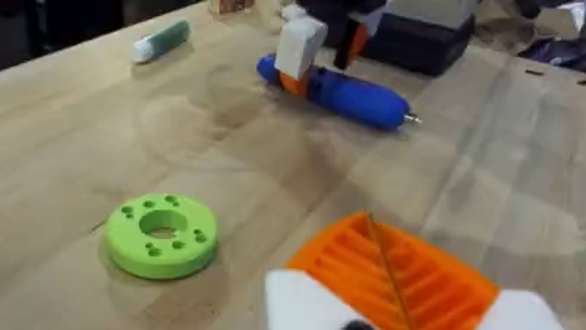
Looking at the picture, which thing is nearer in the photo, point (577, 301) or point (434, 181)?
point (577, 301)

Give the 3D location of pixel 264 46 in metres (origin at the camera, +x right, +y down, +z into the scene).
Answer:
(-0.046, -0.183, 0.844)

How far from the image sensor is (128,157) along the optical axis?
0.523 metres

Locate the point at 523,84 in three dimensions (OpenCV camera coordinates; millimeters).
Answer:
(336, -116, 835)

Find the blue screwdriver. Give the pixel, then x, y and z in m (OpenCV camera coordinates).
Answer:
(346, 91), at (0.061, -0.085, 0.642)

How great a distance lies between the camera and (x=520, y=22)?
53.63 inches

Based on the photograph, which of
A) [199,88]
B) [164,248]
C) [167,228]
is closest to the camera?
[164,248]

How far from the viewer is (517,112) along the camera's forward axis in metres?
0.741

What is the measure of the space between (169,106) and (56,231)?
252 millimetres

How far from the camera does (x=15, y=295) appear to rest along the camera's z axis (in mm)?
354

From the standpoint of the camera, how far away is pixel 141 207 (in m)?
0.425

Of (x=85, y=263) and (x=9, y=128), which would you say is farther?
(x=9, y=128)

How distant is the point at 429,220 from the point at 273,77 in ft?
0.985

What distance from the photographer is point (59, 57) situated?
0.710m

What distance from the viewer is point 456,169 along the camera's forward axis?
0.589 m

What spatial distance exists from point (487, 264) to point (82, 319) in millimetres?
325

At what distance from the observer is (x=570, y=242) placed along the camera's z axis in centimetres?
50.2

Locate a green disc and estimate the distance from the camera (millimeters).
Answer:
(163, 233), 425 millimeters

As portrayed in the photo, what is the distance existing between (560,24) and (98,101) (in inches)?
46.40
